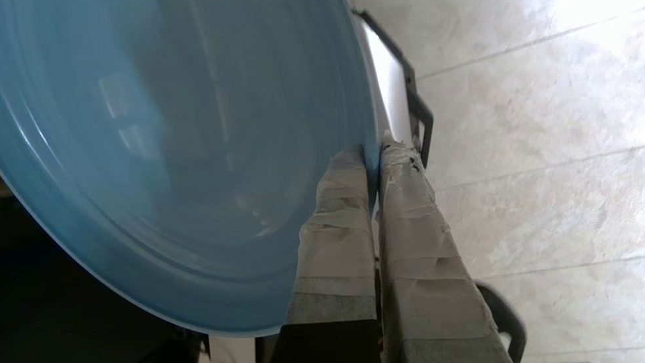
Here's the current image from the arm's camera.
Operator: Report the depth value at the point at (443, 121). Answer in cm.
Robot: Depth: 114.9 cm.
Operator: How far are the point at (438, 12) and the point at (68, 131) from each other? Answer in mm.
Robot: Just about 995 mm.
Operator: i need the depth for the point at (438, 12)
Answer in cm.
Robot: Approximately 103.2 cm.
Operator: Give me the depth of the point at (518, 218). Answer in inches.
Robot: Maybe 47.5 in.
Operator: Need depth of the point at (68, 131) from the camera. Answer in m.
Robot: 0.220 m.
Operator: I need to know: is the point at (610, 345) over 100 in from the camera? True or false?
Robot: False.
